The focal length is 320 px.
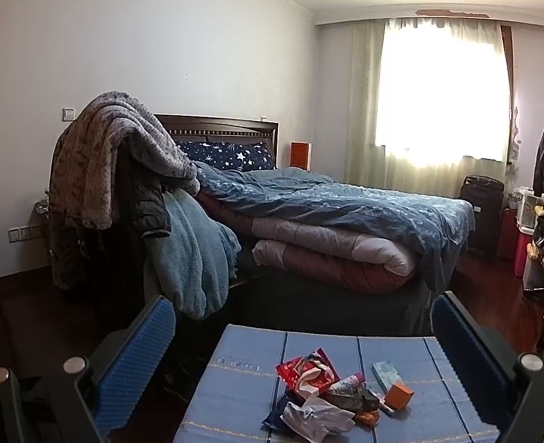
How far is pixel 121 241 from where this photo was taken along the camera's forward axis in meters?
0.815

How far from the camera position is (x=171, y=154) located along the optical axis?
862 mm

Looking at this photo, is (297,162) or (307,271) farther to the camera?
(297,162)

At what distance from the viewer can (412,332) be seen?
864 mm

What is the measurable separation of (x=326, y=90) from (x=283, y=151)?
0.978m

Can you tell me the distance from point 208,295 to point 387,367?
0.556m

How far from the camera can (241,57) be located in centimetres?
278.2

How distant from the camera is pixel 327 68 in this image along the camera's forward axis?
140.43 inches

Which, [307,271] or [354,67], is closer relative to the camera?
[307,271]

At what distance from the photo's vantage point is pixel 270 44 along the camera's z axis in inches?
119.28

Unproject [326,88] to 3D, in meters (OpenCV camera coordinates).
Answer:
(0.651, -1.645, 3.622)

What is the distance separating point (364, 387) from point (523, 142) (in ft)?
10.374

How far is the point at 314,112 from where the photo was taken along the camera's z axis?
12.415ft

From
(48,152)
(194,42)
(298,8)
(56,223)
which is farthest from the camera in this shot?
(298,8)

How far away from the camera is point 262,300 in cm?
112.9

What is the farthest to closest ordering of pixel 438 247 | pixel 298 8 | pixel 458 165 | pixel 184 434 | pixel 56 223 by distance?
pixel 298 8 → pixel 458 165 → pixel 56 223 → pixel 438 247 → pixel 184 434

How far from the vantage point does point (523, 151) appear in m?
2.367

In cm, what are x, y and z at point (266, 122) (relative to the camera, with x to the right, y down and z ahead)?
(-6.6, -103.3, 321.2)

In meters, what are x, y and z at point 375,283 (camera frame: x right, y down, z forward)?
(0.292, 0.181, 0.859)

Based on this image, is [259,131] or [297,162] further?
[297,162]

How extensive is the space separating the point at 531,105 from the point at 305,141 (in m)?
2.698

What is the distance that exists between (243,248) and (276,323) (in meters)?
0.302

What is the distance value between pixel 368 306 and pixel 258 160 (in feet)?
6.767
